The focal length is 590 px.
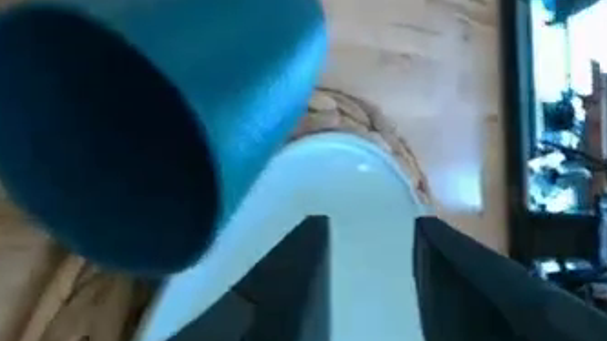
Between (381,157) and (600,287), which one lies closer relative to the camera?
(381,157)

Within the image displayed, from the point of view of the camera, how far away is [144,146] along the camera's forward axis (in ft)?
0.544

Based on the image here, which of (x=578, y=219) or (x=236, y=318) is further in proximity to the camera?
(x=578, y=219)

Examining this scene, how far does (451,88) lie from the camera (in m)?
0.471

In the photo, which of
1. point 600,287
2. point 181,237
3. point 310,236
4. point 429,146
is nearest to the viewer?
point 310,236

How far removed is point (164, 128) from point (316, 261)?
9.9 cm

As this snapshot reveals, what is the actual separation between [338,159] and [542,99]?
43.5 centimetres

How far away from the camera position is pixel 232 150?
134 millimetres

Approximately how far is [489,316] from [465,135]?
0.445m

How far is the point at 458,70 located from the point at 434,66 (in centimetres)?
5.2

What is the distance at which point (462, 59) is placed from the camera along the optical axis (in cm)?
49.3

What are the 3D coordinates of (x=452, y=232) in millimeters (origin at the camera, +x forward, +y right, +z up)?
(97, 25, -10)

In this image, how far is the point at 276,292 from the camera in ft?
0.242

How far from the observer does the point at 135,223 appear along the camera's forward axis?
152 millimetres

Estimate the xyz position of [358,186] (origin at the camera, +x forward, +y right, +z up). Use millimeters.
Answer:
(300, 28, -8)

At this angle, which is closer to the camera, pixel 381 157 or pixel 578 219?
pixel 381 157

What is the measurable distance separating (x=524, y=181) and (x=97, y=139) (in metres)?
0.535

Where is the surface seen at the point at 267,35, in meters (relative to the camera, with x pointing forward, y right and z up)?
(0.160, -0.010, 0.037)

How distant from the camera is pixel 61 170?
0.151m

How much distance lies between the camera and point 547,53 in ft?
2.128

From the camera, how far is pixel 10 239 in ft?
0.566

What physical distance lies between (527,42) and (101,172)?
560 millimetres

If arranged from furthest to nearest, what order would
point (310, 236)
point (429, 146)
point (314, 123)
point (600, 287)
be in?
point (600, 287) → point (429, 146) → point (314, 123) → point (310, 236)
